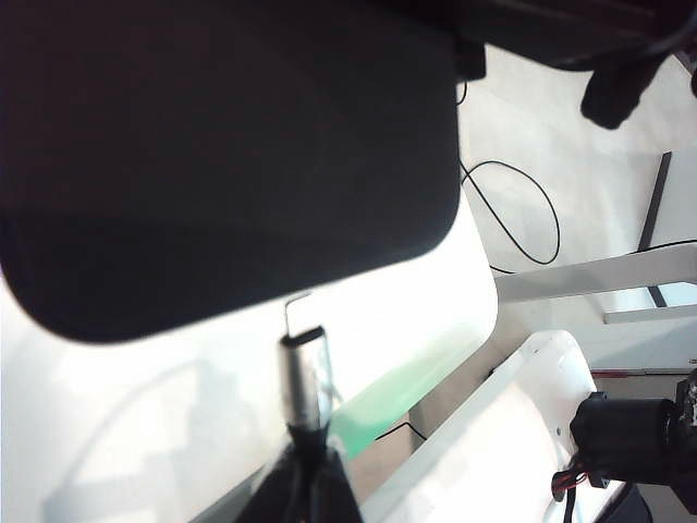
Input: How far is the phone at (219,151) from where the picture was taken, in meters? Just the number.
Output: 0.074
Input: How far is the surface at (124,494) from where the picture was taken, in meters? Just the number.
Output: 0.233
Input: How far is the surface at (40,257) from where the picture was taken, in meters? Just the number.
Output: 0.063
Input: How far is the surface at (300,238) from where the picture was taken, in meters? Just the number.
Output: 0.083
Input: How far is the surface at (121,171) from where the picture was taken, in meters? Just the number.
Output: 0.067
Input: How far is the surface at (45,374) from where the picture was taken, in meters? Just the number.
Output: 0.220
